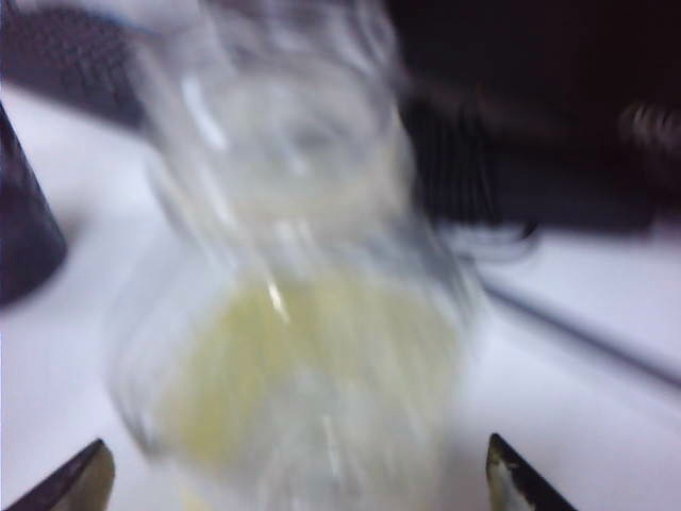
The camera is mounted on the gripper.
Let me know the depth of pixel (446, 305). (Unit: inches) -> 9.7 inches
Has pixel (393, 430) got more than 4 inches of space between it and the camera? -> yes
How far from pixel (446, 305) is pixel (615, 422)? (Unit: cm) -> 8.7 centimetres
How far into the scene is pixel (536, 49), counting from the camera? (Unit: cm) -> 20.4 centimetres
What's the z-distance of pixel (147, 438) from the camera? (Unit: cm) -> 19.7 centimetres
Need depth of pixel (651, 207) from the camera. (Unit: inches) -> 10.2 inches
